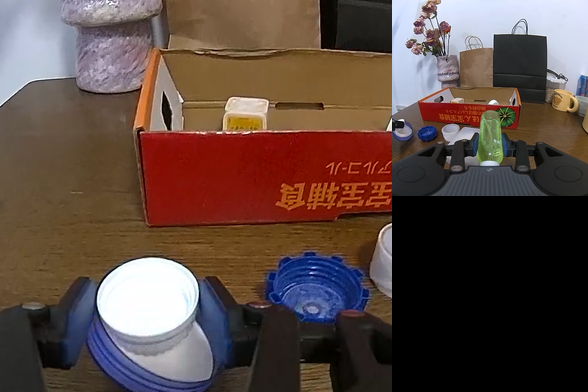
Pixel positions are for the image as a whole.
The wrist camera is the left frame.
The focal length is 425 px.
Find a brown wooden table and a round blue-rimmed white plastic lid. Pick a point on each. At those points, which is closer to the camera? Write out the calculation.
Brown wooden table: at (15, 201), depth ≈ 33.9 cm
Round blue-rimmed white plastic lid: at (151, 338), depth ≈ 13.2 cm
Comparison: 13.2 < 33.9
Closer to the camera: round blue-rimmed white plastic lid
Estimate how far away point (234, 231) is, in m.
0.28
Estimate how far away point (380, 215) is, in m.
0.28
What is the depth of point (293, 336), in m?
0.09
